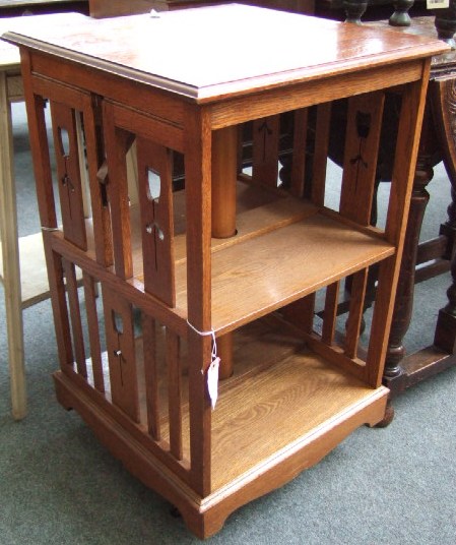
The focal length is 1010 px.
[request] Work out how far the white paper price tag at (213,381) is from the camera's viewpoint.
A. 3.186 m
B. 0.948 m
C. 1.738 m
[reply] C
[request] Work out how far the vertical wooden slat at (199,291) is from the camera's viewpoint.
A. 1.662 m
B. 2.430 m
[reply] A
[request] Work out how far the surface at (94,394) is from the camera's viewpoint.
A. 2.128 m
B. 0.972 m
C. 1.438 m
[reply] A
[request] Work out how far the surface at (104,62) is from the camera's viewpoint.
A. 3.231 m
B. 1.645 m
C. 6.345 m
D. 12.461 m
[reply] B
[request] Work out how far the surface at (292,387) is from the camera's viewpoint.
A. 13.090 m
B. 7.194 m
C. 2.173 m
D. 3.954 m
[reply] C
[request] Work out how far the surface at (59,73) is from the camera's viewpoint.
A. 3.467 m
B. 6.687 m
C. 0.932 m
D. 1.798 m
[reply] D
